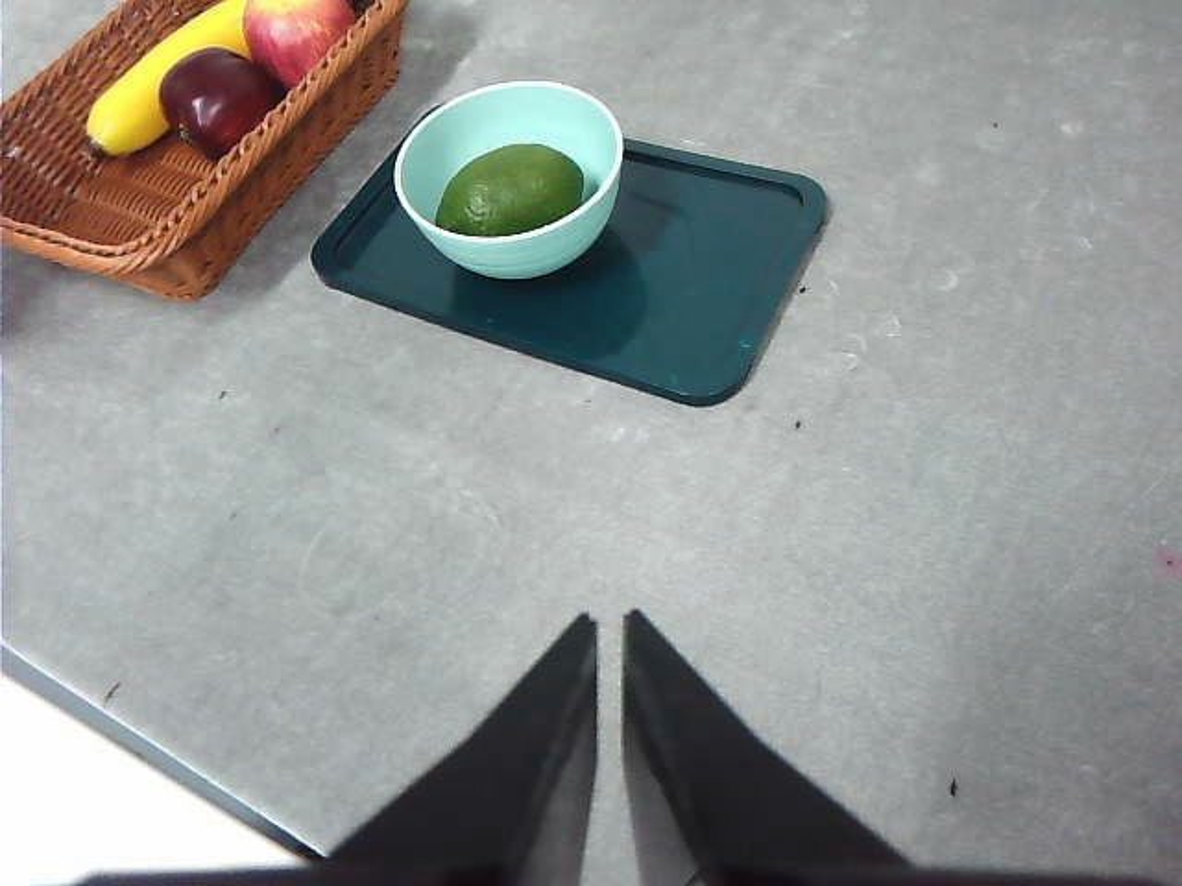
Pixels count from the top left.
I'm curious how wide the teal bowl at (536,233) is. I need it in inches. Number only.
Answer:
4.5
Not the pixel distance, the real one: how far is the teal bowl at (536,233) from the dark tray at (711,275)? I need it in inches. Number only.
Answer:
4.0
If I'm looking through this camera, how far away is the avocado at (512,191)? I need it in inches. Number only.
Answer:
16.8
